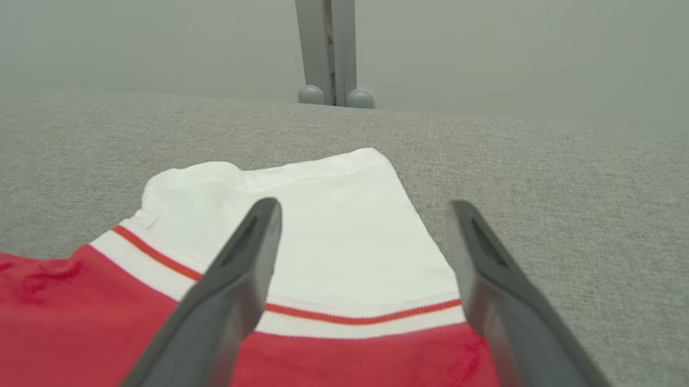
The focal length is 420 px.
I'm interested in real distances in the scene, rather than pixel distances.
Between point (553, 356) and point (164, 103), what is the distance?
34.4 cm

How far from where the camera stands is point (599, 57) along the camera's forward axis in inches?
19.90

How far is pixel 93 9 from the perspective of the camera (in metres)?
0.598

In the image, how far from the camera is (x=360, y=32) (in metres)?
0.552

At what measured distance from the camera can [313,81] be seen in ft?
2.015

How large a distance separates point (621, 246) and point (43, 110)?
0.423 meters

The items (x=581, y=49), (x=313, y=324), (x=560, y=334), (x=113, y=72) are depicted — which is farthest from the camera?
(x=113, y=72)

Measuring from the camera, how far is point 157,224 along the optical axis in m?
0.191

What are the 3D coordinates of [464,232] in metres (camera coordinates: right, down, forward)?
(0.027, 0.009, 0.095)

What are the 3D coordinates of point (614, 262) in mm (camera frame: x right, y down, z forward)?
(118, 30, 181)

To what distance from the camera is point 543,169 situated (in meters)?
0.240

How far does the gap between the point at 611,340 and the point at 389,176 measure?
125mm

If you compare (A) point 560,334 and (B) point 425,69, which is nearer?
(A) point 560,334

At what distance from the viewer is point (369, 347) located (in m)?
0.149

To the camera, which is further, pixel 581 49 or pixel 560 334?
pixel 581 49

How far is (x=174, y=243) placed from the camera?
0.182 metres

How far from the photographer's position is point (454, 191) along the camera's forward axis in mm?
223

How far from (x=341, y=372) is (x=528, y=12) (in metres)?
0.501

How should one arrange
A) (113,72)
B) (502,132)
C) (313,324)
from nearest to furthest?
(313,324)
(502,132)
(113,72)

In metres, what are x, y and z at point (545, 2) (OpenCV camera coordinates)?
(0.238, -0.226, 0.482)

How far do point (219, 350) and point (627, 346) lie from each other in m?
0.149

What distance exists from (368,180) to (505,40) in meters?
0.394

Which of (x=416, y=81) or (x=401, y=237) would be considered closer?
(x=401, y=237)
